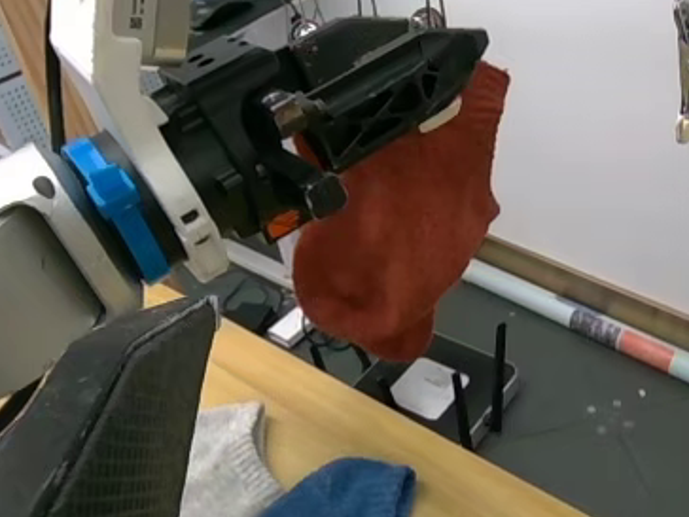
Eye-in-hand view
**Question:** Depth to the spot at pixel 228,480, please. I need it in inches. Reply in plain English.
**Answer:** The depth of the spot at pixel 228,480 is 15.4 in.

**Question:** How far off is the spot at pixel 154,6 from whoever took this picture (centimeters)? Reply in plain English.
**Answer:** Along the camera's viewing axis, the spot at pixel 154,6 is 19.5 cm out.

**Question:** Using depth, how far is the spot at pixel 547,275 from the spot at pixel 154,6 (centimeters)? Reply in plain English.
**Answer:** The straight-line distance between the spot at pixel 547,275 and the spot at pixel 154,6 is 120.8 cm.

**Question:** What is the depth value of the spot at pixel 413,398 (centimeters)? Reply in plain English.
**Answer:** In this image, the depth of the spot at pixel 413,398 is roughly 108.2 cm.

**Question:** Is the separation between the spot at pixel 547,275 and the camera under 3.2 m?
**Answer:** Yes

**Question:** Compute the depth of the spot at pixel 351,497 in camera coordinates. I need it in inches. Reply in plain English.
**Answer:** The spot at pixel 351,497 appears at a camera distance of 14.6 in.

